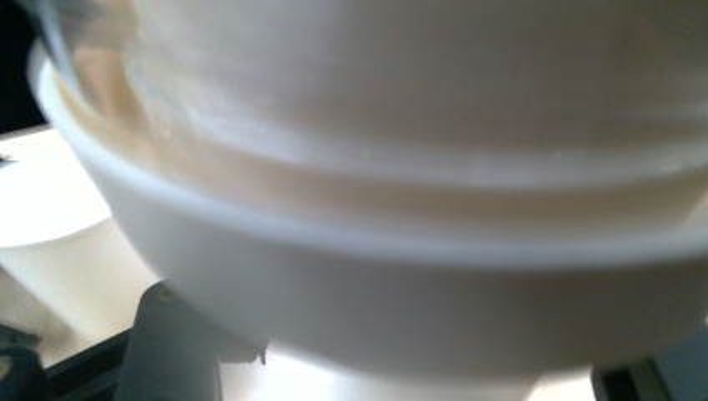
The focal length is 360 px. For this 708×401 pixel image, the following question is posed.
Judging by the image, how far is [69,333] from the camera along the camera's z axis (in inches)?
8.25

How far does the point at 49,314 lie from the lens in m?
0.218

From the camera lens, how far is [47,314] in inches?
8.56
